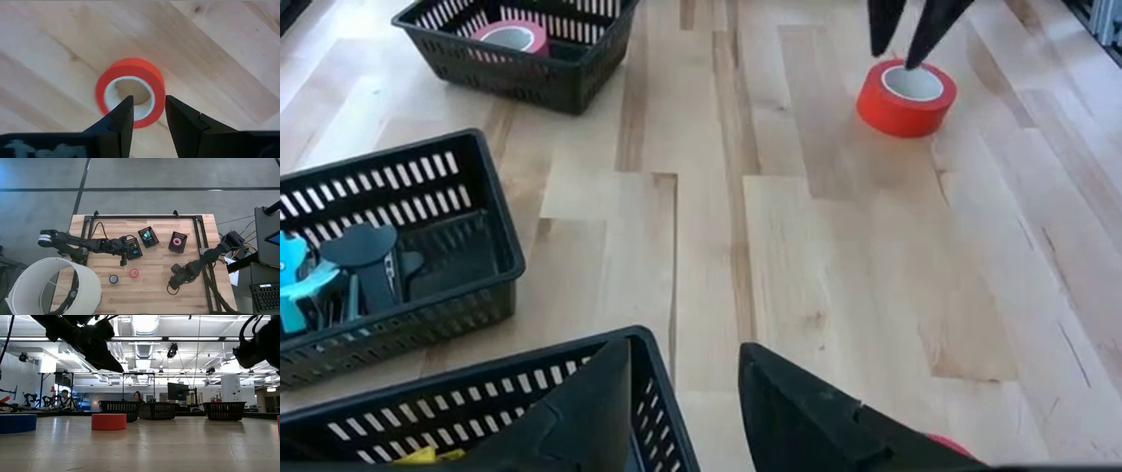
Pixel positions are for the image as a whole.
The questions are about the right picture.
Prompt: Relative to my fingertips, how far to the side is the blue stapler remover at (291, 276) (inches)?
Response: 7.4 in to the left or so.

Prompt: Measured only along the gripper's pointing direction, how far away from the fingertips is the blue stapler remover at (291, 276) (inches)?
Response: 5.4 in more.

